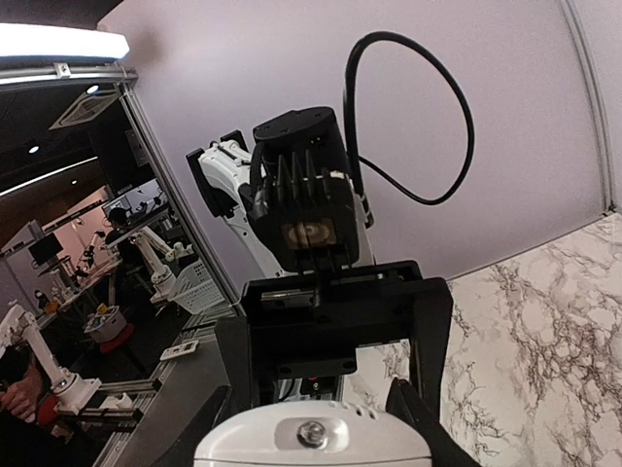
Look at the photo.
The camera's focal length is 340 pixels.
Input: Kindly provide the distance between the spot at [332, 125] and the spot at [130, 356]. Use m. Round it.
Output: 2.5 m
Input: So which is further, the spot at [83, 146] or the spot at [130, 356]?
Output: the spot at [83, 146]
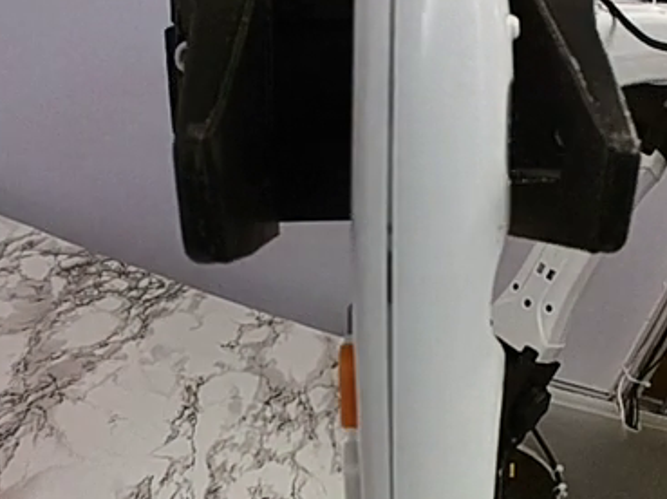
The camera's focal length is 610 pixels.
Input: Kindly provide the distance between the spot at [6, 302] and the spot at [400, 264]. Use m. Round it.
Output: 0.6 m
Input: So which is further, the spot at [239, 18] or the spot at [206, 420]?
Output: the spot at [206, 420]
